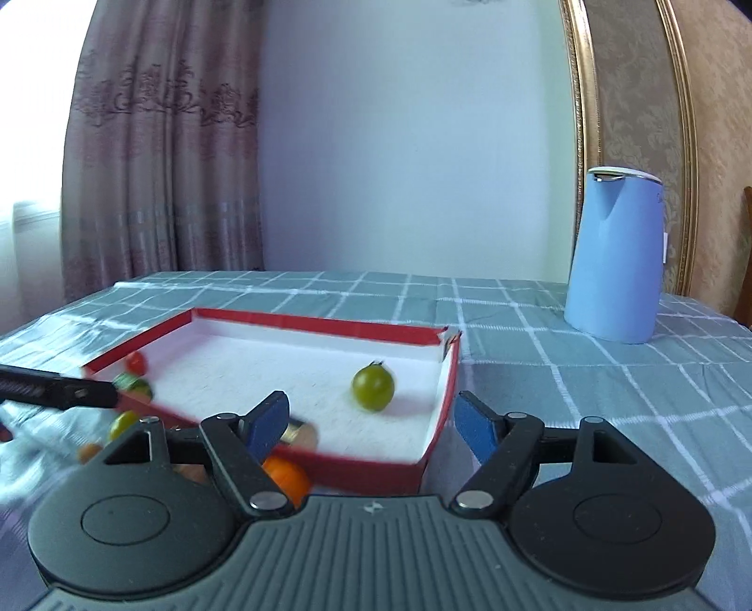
> In the real world, how wide is the round olive-green tomato-like fruit at pixel (372,382)? (Unit: cm) Leave out the unit.
3.3
> Tell me the distance from the viewpoint to the blue kettle. (Unit: cm) Leave out the unit.
37.5
> What's the depth to the cherry tomato at pixel (134,361)? (Unit: cm) Leave out the unit.
29.5
> What's the distance to the round olive-green tomato-like fruit at pixel (372,382) from the camera position? (Unit: cm) Leave out the unit.
25.9
